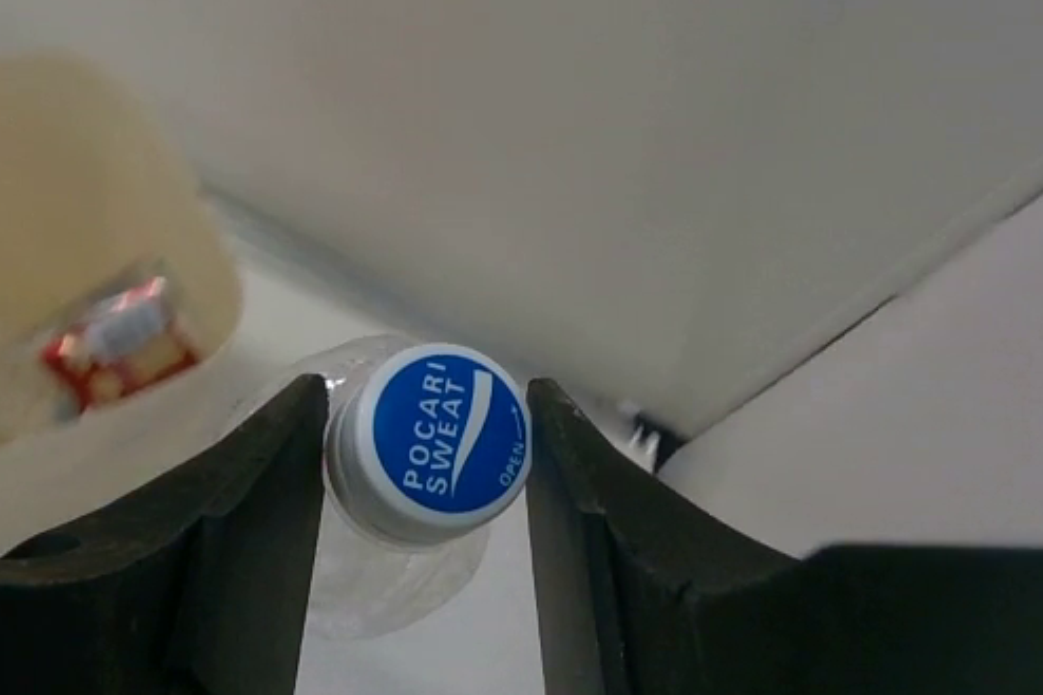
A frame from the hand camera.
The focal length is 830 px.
- What distance is the white cap at (431, 442) from the camera at? Answer in cm.
- 11.4 centimetres
- What gripper opening do I need for the white cap at (431, 442)? Answer in cm.
- 3.1 centimetres
